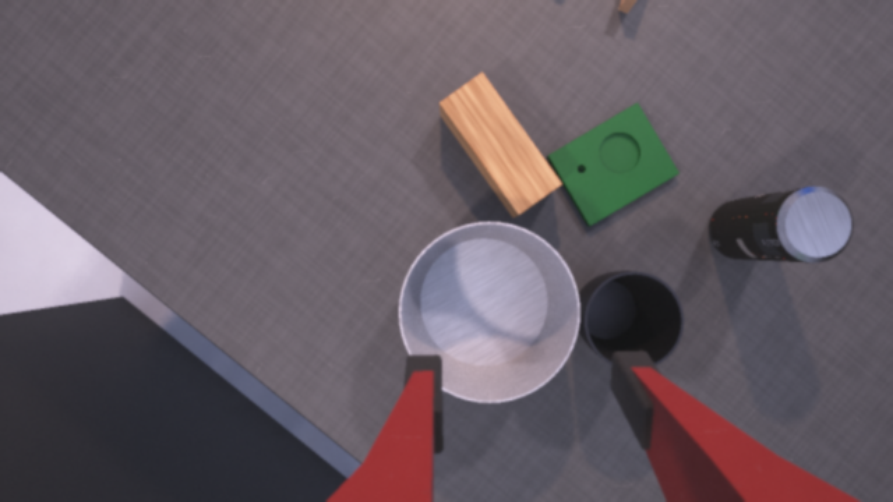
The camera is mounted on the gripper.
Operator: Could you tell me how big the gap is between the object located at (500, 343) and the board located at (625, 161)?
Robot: 5.5 centimeters
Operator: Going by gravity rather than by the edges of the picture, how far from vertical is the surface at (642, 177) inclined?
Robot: 90 degrees
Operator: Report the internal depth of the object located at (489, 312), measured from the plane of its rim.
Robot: 9.2 centimeters
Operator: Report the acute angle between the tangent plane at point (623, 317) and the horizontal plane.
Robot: 0 degrees
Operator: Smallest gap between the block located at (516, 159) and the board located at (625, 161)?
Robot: 1.0 centimeters
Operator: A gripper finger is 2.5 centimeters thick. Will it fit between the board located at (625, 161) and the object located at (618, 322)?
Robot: yes
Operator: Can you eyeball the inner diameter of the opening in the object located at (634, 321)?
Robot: 6.9 centimeters
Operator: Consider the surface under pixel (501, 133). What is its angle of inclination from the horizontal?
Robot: 0 degrees
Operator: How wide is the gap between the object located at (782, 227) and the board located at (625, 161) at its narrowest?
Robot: 4.6 centimeters
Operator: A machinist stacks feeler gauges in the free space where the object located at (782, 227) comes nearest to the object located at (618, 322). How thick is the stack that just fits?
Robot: 7.3 centimeters
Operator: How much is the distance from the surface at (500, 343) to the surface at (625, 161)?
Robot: 19.5 centimeters
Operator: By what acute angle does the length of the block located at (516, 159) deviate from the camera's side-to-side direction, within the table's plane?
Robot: 55 degrees
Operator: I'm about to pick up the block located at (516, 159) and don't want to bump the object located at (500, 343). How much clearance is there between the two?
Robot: 1.3 centimeters
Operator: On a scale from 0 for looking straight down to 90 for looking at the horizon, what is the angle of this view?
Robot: 1 degree
